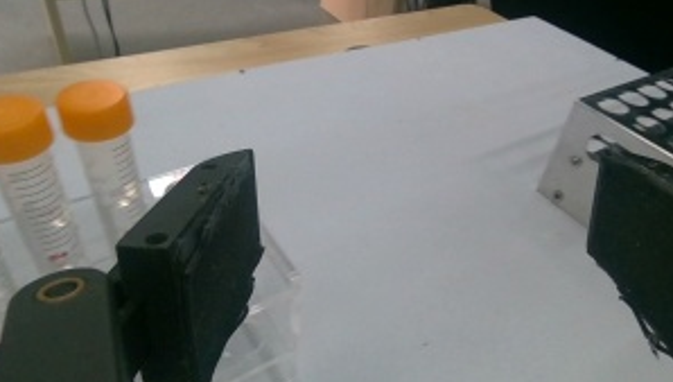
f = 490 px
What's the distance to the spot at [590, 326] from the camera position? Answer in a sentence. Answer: The spot at [590, 326] sits 252 millimetres from the camera.
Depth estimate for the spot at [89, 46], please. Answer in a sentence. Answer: From the lens, the spot at [89, 46] is about 1590 millimetres away.
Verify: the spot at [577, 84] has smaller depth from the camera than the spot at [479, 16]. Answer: Yes
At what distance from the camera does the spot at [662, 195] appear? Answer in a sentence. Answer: Measured from the camera, the spot at [662, 195] is 77 millimetres away.
